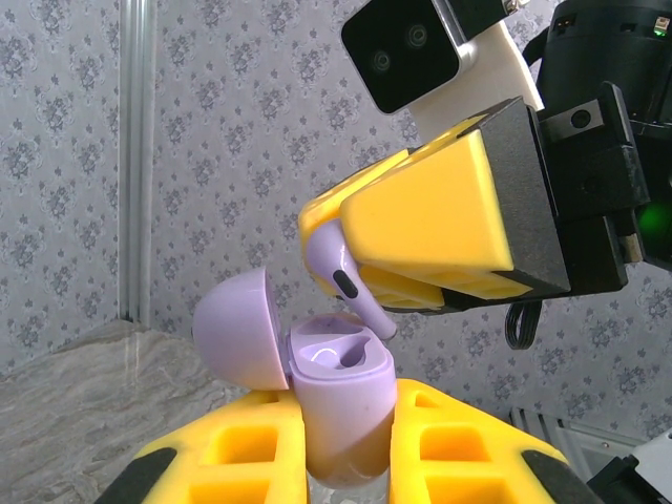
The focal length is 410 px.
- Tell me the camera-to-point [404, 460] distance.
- Approx. 67 millimetres
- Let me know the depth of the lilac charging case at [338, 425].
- Approx. 79 millimetres
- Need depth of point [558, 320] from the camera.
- Approx. 637 millimetres
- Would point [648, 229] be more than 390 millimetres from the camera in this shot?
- No
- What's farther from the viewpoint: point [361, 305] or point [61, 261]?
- Point [61, 261]
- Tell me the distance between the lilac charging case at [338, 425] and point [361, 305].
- Approx. 29 millimetres
